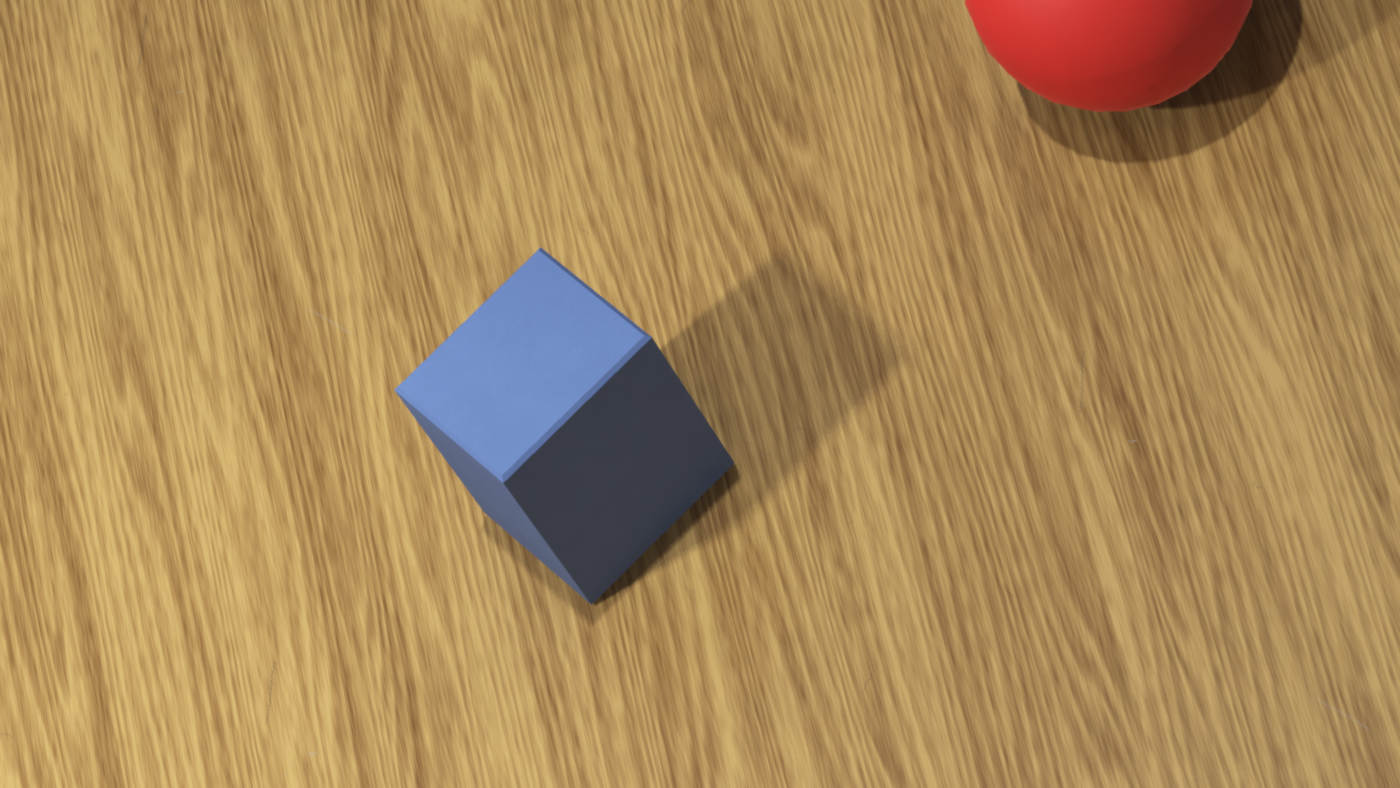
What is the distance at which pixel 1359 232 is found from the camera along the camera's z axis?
1.637 meters

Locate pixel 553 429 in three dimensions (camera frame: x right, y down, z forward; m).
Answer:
(-0.040, 0.010, 1.606)

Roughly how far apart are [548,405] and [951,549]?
0.393 feet

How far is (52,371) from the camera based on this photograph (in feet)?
5.815

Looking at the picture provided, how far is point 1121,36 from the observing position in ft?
5.350

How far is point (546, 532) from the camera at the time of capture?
5.340 ft

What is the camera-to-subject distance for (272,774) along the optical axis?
1.667 meters

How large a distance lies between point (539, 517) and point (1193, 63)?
8.83 inches

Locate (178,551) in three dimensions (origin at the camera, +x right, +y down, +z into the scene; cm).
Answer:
(-15.3, 4.6, 172.0)

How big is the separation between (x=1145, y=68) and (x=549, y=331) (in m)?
0.183

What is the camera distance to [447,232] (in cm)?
174.8

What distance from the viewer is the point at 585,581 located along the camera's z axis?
1651 millimetres

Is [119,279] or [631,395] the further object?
[119,279]

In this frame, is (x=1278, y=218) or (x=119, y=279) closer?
(x=1278, y=218)

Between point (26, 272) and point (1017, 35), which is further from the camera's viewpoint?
point (26, 272)

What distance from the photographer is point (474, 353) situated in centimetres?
162.9

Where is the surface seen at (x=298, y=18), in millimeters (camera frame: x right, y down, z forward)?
(-124, -116, 1812)

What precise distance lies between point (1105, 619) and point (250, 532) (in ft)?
0.883

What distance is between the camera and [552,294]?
64.17 inches

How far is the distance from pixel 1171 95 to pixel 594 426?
193mm

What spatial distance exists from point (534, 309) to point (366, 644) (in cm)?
11.9
